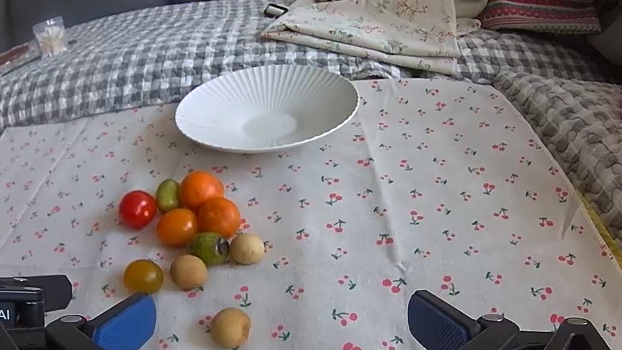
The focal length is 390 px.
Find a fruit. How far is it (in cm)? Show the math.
Pixel: (191, 227)
Opposite edges: (176, 208), (176, 247)
Size in pixels = 247 - 208 = 39 px
Real size ≈ 3.4 cm
Depth = focal length × real size / size in pixels = 390 × 3.4 / 39 = 34.0 cm
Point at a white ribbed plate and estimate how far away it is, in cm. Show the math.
Pixel: (267, 112)
Opposite edges: (175, 122), (358, 95)
Size in pixels = √((358 - 175)² + (122 - 95)²) = 185 px
Real size ≈ 21.5 cm
Depth = focal length × real size / size in pixels = 390 × 21.5 / 185 = 45.3 cm
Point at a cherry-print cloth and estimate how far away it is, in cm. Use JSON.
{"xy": [413, 206], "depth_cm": 34.7}
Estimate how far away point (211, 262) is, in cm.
30.4
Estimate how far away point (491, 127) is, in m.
0.407
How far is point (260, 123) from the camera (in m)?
0.481
